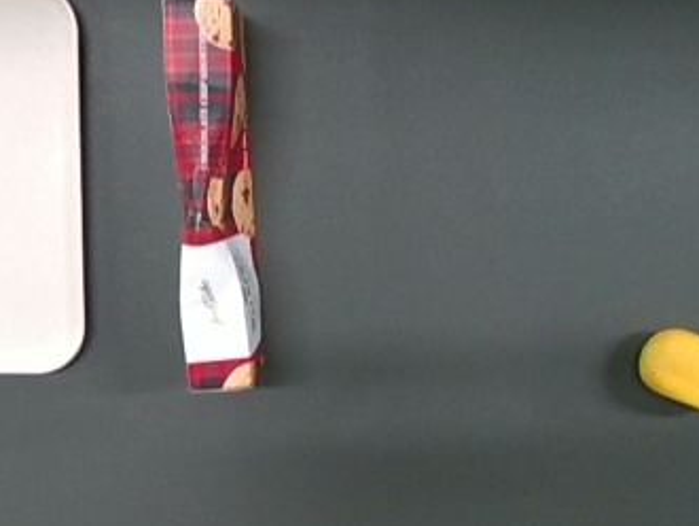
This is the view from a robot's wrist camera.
Estimate the distance between the camera and the point at 469,134. Roughly is fine.
approx. 54 centimetres
Estimate how far from the lens the point at 513,257 is. Roughly is fine.
approx. 55 centimetres
From this vantage point, how far off is the point at 140,408? Roughly is fine.
approx. 53 centimetres
I want to know how far the point at 22,319 is from the camera. Roughly is fine.
approx. 51 centimetres
How much distance separates the camera from the point at 119,79? Roughly is fine.
approx. 51 centimetres
30 centimetres — is the point at 697,346 closer than that to the camera?
no
What's the depth of the point at 644,361 in this frame? Roughly is fine.
approx. 55 centimetres
